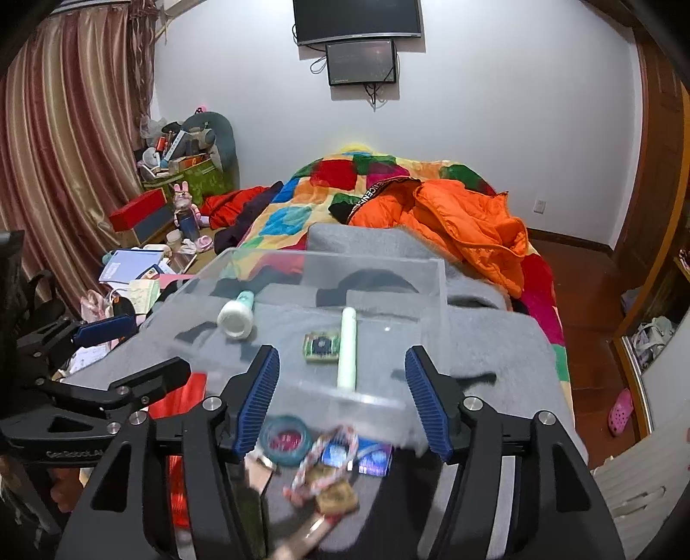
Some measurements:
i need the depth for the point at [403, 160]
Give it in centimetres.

Roughly 85.8 cm

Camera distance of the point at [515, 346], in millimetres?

Roughly 235 mm

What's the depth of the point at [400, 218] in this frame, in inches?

Roughly 20.4 in

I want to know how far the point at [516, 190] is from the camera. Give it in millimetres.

Roughly 1440 mm

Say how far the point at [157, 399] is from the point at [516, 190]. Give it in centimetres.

Roughly 199.7 cm

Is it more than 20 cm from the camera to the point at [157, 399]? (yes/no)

No

